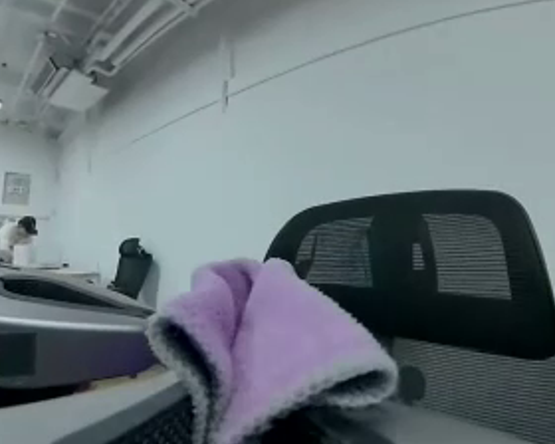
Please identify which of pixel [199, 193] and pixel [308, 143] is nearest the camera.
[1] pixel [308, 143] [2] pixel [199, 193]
1
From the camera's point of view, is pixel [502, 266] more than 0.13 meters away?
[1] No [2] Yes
2
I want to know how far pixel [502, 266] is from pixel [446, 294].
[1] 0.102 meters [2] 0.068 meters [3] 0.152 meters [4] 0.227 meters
2
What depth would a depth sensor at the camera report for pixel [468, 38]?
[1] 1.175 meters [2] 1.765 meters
1
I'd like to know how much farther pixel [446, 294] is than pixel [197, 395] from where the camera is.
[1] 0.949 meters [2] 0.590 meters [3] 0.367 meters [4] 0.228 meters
4
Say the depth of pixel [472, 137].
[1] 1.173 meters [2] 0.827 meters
1
